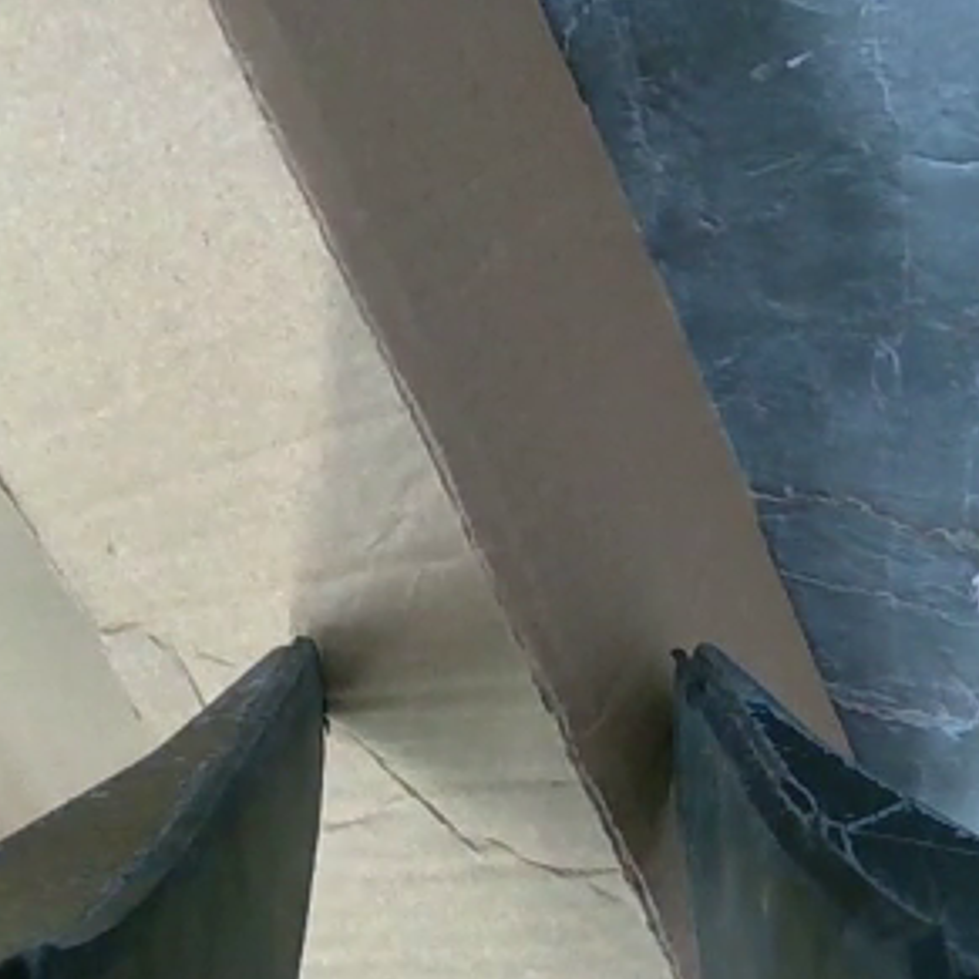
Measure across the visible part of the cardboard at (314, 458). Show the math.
Actual span ≈ 8.3 cm
Edges: (71, 589), (653, 278)
Span in pixels = sqrt((653 - 71)^2 + (589 - 278)^2) = 660 px
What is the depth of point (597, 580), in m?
0.15
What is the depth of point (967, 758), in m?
0.19
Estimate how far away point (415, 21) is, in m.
0.14
